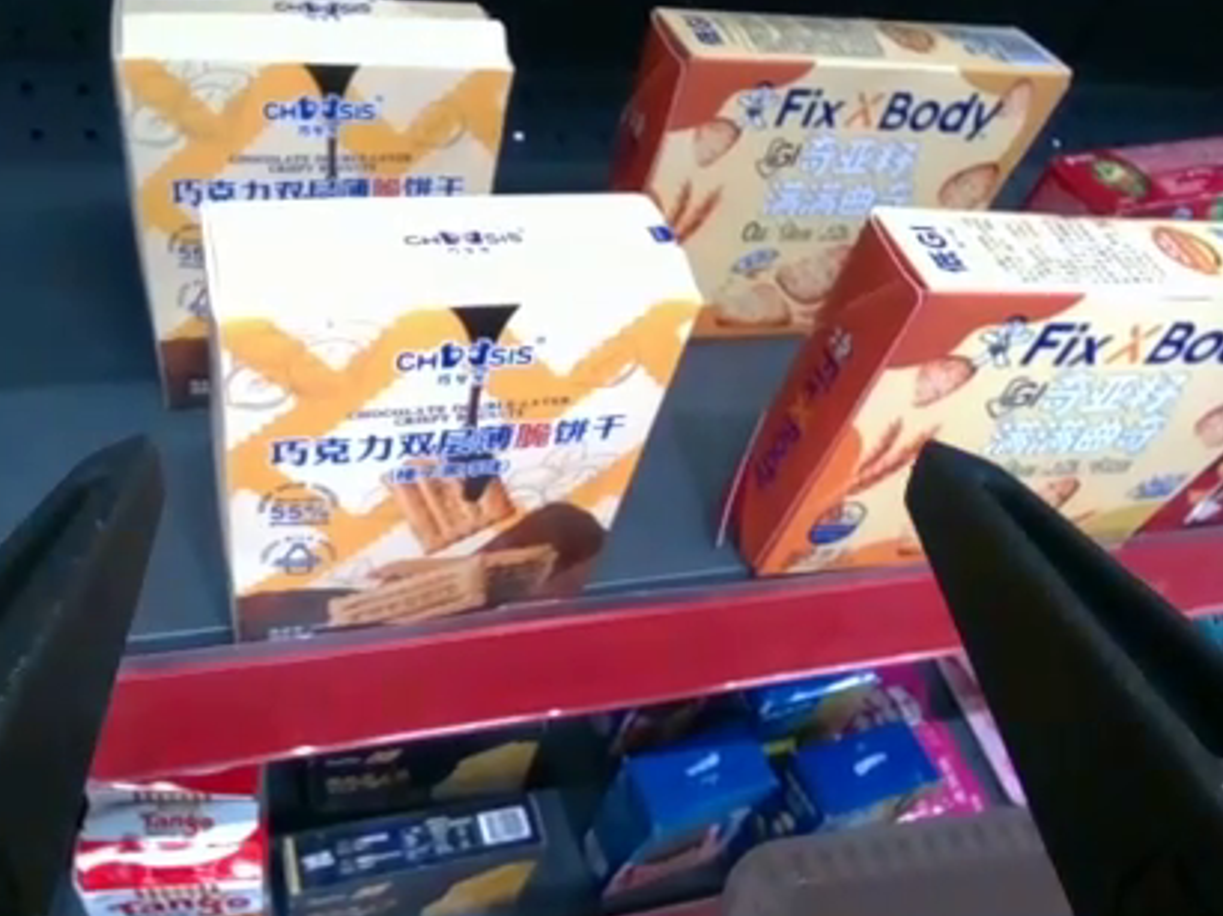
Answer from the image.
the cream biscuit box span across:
0.12 metres.
